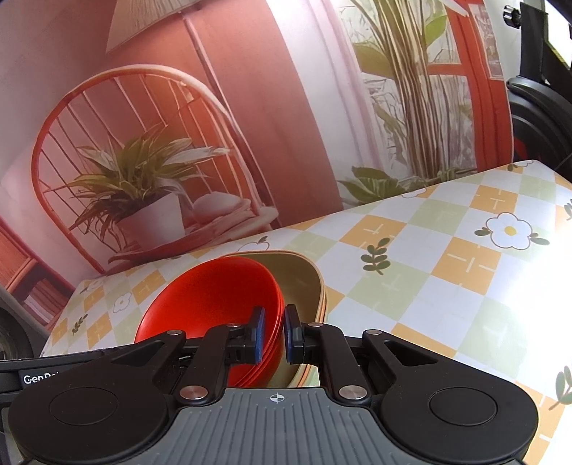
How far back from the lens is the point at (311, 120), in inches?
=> 16 inches, roughly.
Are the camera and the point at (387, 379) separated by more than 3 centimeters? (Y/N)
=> Y.
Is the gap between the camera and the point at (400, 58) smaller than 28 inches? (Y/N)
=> Y.
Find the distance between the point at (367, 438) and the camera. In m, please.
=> Approximately 0.04 meters.
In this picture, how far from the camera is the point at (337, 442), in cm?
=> That's 4 centimeters.
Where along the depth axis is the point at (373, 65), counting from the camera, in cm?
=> Close to 35 centimeters.
